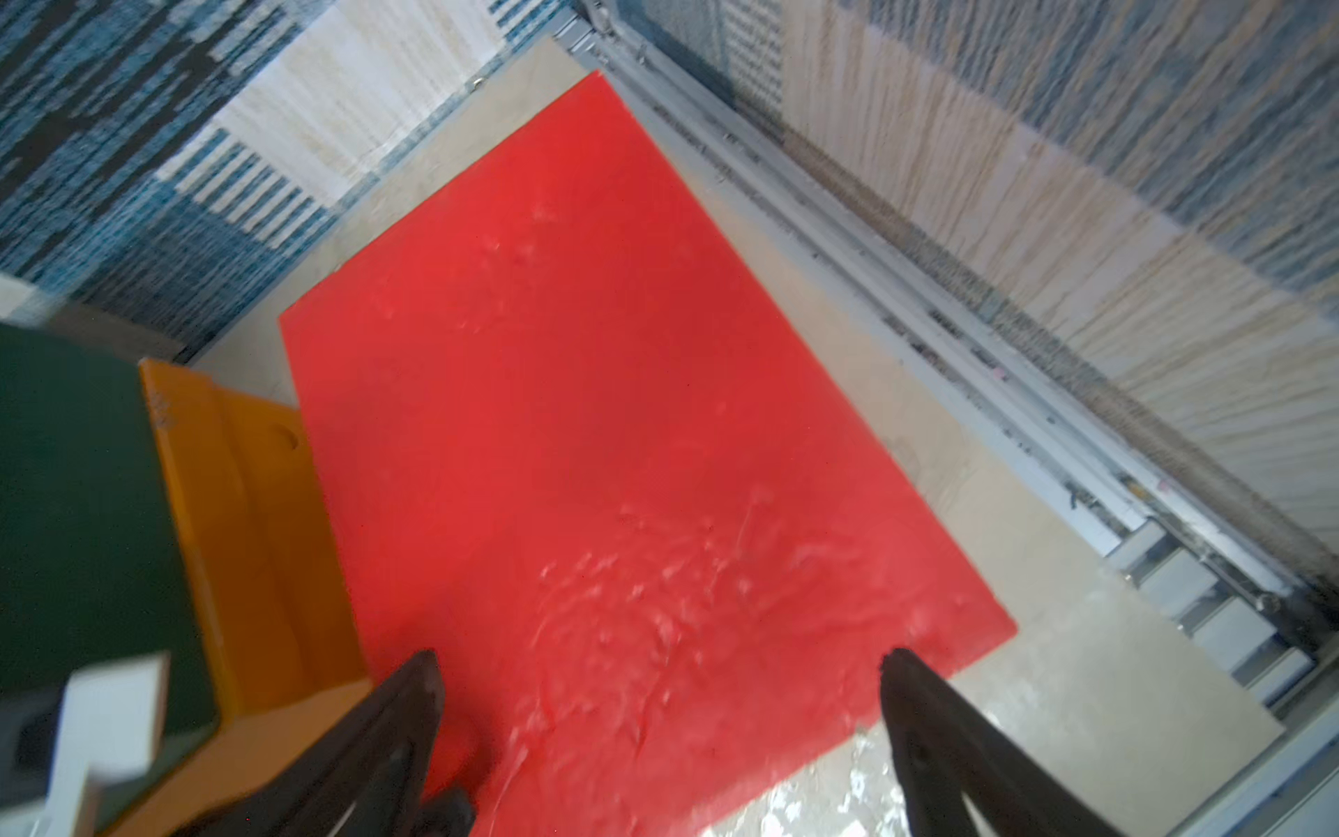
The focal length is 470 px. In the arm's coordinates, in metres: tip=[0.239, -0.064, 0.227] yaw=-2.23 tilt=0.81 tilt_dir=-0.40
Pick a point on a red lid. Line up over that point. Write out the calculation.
Red lid: pixel (615, 399)
Spot straight below the gripper: (731, 630)
Error right in the image: about -0.052 m
Error up in the image: about 0.096 m
Image right, in the arm's axes = (cos(yaw), sin(yaw)) = (cos(-2.23), sin(-2.23)) = (-0.612, -0.790)
Image up, in the arm's axes = (-sin(yaw), cos(yaw)) = (0.790, -0.612)
Move = error right * image right + error up * image up = -0.052 * (-0.612, -0.790) + 0.096 * (0.790, -0.612) = (0.108, -0.018) m
New position = tip + move = (0.239, -0.064) + (0.108, -0.018) = (0.347, -0.082) m
Distance to move = sqrt(0.108^2 + (-0.018)^2) = 0.109 m
Already lined up (within 0.02 m)? 0.109 >= 0.02, so no
